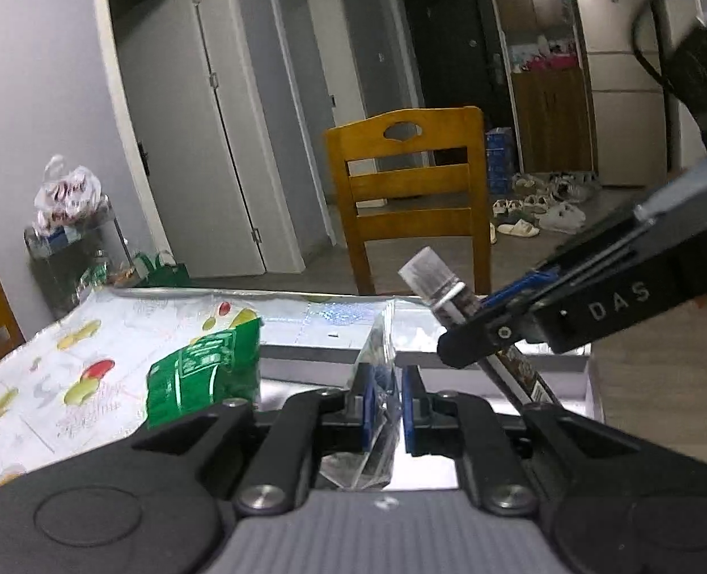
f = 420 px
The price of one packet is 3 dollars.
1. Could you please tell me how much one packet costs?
3 dollars
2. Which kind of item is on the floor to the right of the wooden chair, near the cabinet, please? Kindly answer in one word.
Shoes
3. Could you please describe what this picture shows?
A robot gripper holds a clear plastic wrapper over a white tray on a table, while another gripper arm holds a tube-shaped item, with a wooden chair, doors and shoes in the background.
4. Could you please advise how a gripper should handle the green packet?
Grip it gently by the edge so the packet isn't crushed or torn.
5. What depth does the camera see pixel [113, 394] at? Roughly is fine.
about 16 inches
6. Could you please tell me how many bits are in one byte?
Eight bits
